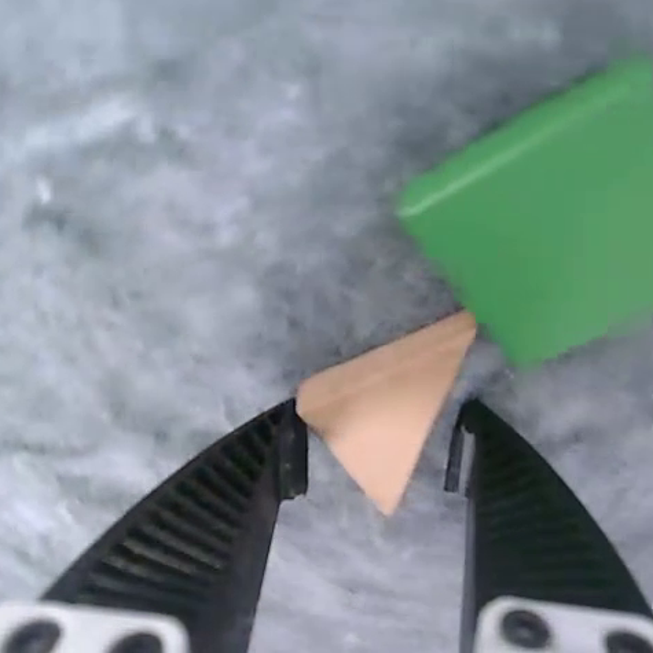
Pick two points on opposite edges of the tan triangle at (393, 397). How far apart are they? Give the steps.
Physical size ≈ 2.1 cm
Opposite edges: (328, 368), (436, 417)
Size in pixels = √((436 - 328)² + (417 - 368)²) = 119 px
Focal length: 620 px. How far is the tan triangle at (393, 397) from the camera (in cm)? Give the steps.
Distance from the camera = focal length × physical size / size in pixels = 620 × 2.1 / 119 = 10.9 cm
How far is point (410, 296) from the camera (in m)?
0.105
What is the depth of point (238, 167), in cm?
9.2
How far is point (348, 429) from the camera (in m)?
0.109
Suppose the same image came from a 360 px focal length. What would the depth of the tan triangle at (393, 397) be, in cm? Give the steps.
Distance from the camera = focal length × physical size / size in pixels = 360 × 2.1 / 119 = 6.4 cm
